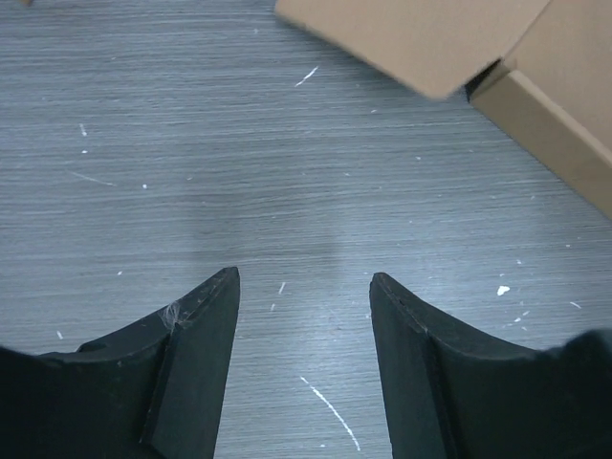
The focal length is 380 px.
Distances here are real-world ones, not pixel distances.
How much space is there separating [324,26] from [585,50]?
0.725ft

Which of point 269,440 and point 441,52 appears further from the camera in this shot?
point 269,440

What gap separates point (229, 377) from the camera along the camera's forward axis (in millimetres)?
304

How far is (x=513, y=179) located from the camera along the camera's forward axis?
31.2 cm

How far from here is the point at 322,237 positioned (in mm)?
306

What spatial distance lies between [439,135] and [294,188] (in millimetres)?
129

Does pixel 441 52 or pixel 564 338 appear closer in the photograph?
pixel 441 52

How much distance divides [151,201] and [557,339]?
0.358 meters

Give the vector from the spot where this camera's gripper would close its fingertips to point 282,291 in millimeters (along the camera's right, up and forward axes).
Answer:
(-17, -32, 156)

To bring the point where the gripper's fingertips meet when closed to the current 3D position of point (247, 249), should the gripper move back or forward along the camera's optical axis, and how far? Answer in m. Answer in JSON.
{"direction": "forward", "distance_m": 0.155}

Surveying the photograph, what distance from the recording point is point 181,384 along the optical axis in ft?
0.274

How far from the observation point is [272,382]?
305 millimetres

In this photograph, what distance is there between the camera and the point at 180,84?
303mm

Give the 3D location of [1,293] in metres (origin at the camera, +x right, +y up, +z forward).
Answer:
(-0.245, -0.050, 0.297)

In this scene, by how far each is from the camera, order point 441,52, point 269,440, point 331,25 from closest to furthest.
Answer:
point 441,52, point 331,25, point 269,440

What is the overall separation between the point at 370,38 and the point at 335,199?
0.401ft

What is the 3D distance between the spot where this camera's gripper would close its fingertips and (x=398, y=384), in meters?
0.060

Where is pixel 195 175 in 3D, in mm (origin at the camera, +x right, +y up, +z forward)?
(-90, 45, 303)

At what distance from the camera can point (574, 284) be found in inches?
12.35

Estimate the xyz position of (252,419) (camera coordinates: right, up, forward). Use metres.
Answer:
(-0.044, -0.154, 0.304)

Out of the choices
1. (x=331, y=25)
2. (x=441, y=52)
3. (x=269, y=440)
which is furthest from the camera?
(x=269, y=440)

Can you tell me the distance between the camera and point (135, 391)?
6.2 cm

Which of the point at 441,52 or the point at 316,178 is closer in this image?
the point at 441,52

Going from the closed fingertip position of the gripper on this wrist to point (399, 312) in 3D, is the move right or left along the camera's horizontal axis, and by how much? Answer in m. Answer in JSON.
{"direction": "right", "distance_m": 0.027}

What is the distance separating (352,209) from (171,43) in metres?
0.200

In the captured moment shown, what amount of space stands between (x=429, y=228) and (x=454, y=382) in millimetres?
258

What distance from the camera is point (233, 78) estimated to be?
0.304 metres
